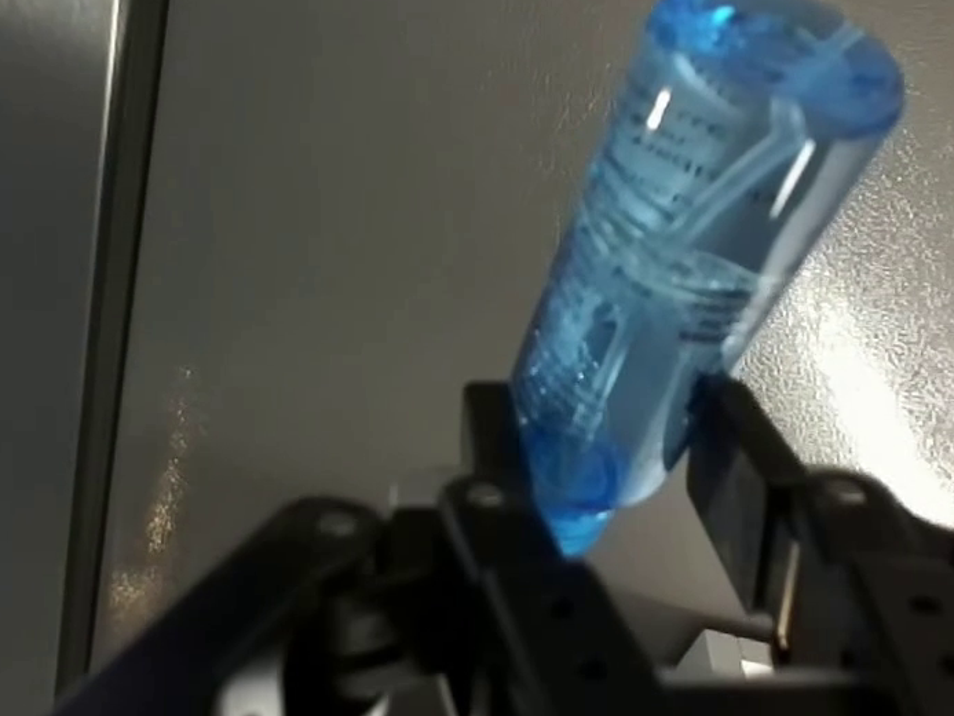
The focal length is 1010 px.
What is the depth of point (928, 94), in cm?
40.3
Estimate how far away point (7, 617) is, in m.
0.602
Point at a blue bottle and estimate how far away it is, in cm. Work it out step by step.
Pixel: (676, 236)
Edge pixels: (577, 201), (763, 322)
Size in the image = √((763 - 577)² + (322 - 201)²) = 222 px
Actual size ≈ 3.2 cm
Distance from the camera = focal length × actual size / size in the image = 1010 × 3.2 / 222 = 14.6 cm
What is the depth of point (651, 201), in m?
0.134
